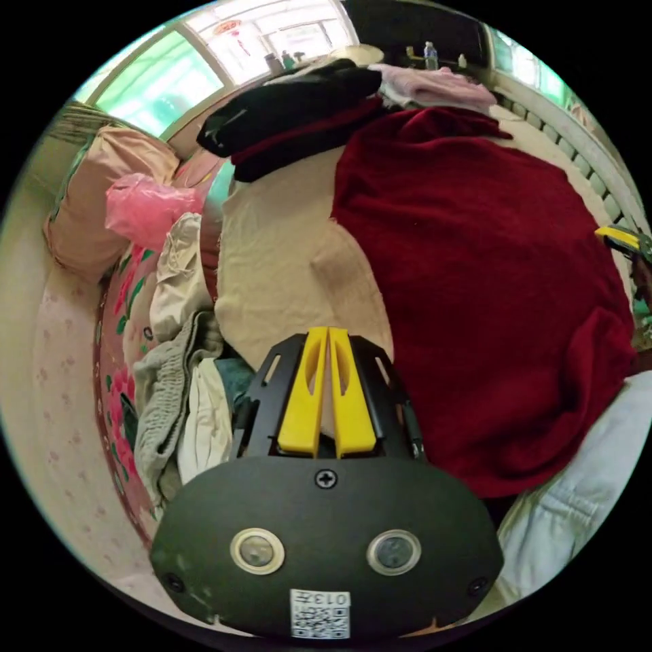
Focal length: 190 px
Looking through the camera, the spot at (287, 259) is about 251 millimeters away.
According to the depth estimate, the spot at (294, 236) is 256 millimeters from the camera.
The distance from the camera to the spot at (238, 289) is 267 millimeters.
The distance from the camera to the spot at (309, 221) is 254 millimeters.
